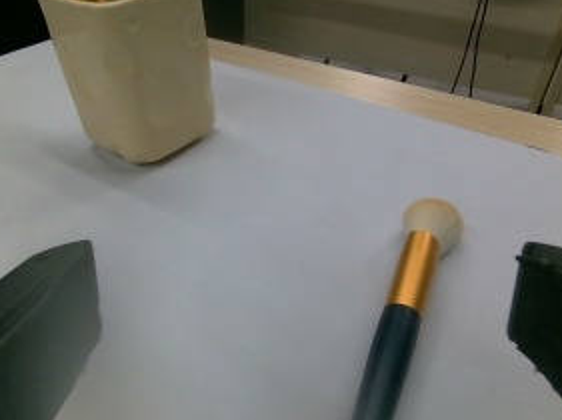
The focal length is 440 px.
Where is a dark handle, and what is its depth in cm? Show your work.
Location: (389, 359)
Opposite edges: (362, 383), (399, 394)
Span in pixels = sqrt((399 - 362)**2 + (394 - 383)**2) = 39 px
Physical span ~ 1.4 cm
Distance = focal length * physical span / span in pixels = 440 * 1.4 / 39 = 15.8 cm
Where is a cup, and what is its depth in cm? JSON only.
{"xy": [131, 43], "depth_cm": 25.0}
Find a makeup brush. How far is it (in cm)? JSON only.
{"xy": [433, 219], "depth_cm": 21.8}
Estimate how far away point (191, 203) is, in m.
0.274
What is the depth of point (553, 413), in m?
0.165
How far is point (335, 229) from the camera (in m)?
0.250
